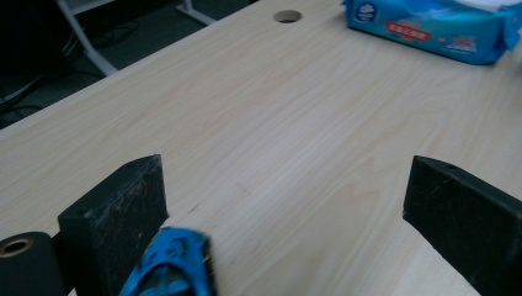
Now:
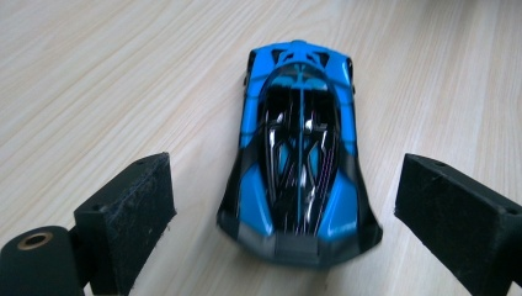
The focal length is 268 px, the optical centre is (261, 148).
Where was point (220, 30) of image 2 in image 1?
[378, 86]
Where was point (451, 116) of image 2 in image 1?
out of view
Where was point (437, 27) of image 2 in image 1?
out of view
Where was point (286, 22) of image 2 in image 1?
[427, 88]
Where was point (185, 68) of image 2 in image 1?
[356, 108]
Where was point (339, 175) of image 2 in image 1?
hidden
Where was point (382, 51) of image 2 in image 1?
[506, 118]
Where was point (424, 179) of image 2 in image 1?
on the gripper
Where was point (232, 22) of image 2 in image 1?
[386, 82]
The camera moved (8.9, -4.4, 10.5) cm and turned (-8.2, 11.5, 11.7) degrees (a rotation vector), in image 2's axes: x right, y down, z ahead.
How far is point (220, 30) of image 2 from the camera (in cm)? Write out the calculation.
Match in image 1: (378, 86)
Lens distortion: small
With the camera's turn undone = (378, 86) rotated by (8.2, -11.5, -11.7) degrees = (304, 32)
Shift in x = 304 - 220 = 84 px
Pixels from centre = 304 - 261 = 43 px
Depth = (focal length * move right - pixels from centre * move ahead) / shift = (268 * 8.9 - 43 * 10.5) / 84 = (2385.2 - 451.5) / 84 = 1933.7 / 84 = 23.0 cm
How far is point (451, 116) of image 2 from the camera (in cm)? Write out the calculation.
Match in image 1: out of view, so can't triangulate
Estimated depth: about 17.6 cm
